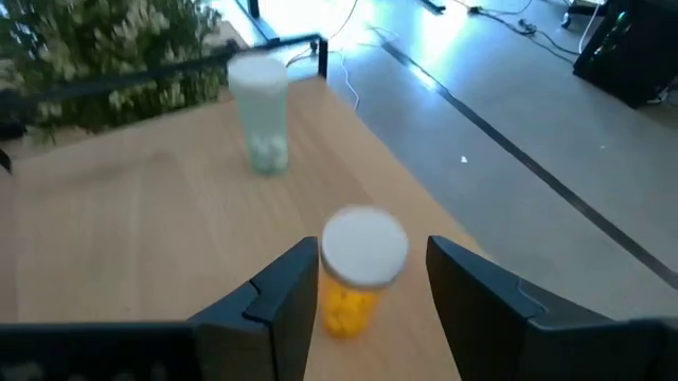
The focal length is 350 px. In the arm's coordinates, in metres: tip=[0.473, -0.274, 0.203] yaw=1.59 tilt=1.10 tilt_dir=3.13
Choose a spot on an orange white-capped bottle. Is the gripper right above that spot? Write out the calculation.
Orange white-capped bottle: pixel (356, 271)
Where the gripper would land: (379, 249)
Offset right in the image ≈ -0.008 m
Offset up in the image ≈ -0.012 m
Image right, in the arm's axes = (cos(yaw), sin(yaw)) = (cos(1.59), sin(1.59)) = (-0.019, 1.000)
Image up, in the arm's axes = (-sin(yaw), cos(yaw)) = (-1.000, -0.019)
Move = offset right × image right + offset up × image up = -0.008 × (-0.019, 1.000) + (-0.012) × (-1.000, -0.019) = (0.012, -0.008) m
Target = tip + move = (0.473, -0.274) + (0.012, -0.008) = (0.485, -0.282) m
Distance to move = √(0.012² + (-0.008)²) = 0.014 m
Lined up (within 0.02 m)? 0.014 < 0.02, so yes
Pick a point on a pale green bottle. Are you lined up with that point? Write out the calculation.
Pale green bottle: pixel (261, 112)
Where the gripper would land: (379, 249)
Offset right in the image ≈ -0.051 m
Offset up in the image ≈ 0.079 m
Image right, in the arm's axes = (cos(yaw), sin(yaw)) = (cos(1.59), sin(1.59)) = (-0.019, 1.000)
Image up, in the arm's axes = (-sin(yaw), cos(yaw)) = (-1.000, -0.019)
Move = offset right × image right + offset up × image up = -0.051 × (-0.019, 1.000) + 0.079 × (-1.000, -0.019) = (-0.078, -0.053) m
Target = tip + move = (0.473, -0.274) + (-0.078, -0.053) = (0.395, -0.327) m
Distance to move = √((-0.078)² + (-0.053)²) = 0.094 m
Lined up (within 0.02 m)? 0.094 ≥ 0.02, so no
